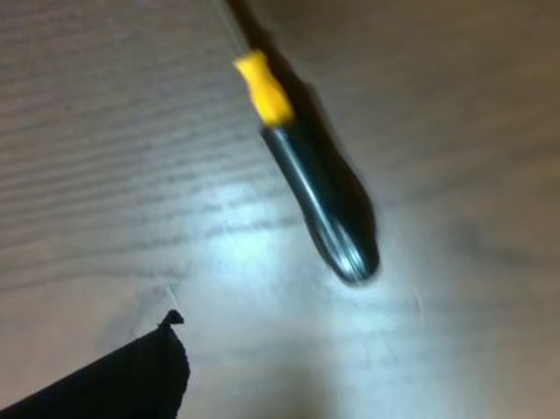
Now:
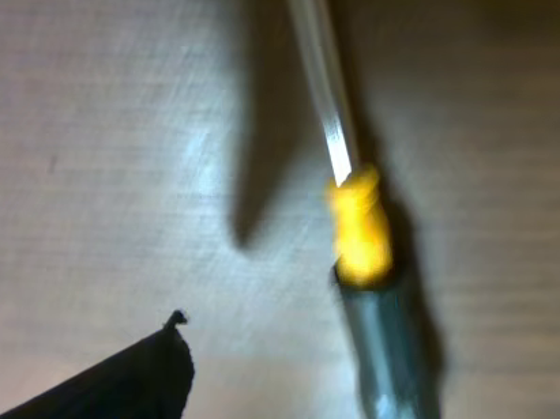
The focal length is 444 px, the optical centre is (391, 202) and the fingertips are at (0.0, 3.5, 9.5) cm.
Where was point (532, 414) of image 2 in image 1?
[455, 238]
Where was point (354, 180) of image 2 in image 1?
[247, 55]
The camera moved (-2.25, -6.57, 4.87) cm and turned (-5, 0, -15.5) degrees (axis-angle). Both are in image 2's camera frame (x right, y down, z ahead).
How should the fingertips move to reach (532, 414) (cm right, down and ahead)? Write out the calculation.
In image 1: (455, 238)
Lens distortion: small
Without the rotation = (455, 238) rotated by (5, 0, 15.5) degrees = (448, 215)
Disparity in y = 215 − 414 = -199 px
Pixels from centre = 215 − 202 = 13 px
Depth = (focal length × move down − pixels from centre × move ahead) ÷ disparity = (444 × (-6.57) − 13 × 4.87) ÷ (-199) = (-2917.08 − 63.31) ÷ (-199) = -2980.39 ÷ (-199) = 15.0 cm
Right of the camera = (x − centre x) × depth ÷ focal length = (532 − 391) × 15.0 ÷ 444 = 4.8 cm
Down from the camera = (y − centre y) × depth ÷ focal length = (414 − 202) × 15.0 ÷ 444 = 7.2 cm
Offset = (right, down, depth) − fingertips = (4.8, 7.2, 15.0) − (0.0, 3.5, 9.5) = (4.8, 3.7, 5.5) cm
If I closed now, would that point be between the fingertips? no
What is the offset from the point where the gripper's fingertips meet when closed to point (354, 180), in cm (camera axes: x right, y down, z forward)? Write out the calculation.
In image 1: (247, 55)
Lens distortion: small
Without the rotation = (247, 55) rotated by (5, 0, 15.5) degrees = (293, -24)
Disparity in y = -24 − 180 = -204 px
Pixels from centre = -24 − 202 = -226 px
Depth = (focal length × move down − pixels from centre × move ahead) ÷ disparity = (444 × (-6.57) − (-226) × 4.87) ÷ (-204) = (-2917.08 − (-1100.62)) ÷ (-204) = -1816.46 ÷ (-204) = 8.9 cm
Right of the camera = (x − centre x) × depth ÷ focal length = (354 − 391) × 8.9 ÷ 444 = -0.7 cm
Down from the camera = (y − centre y) × depth ÷ focal length = (180 − 202) × 8.9 ÷ 444 = -0.4 cm
Offset = (right, down, depth) − fingertips = (-0.7, -0.4, 8.9) − (0.0, 3.5, 9.5) = (-0.7, -3.9, -0.6) cm
If I closed now, would that point be between the fingertips? no
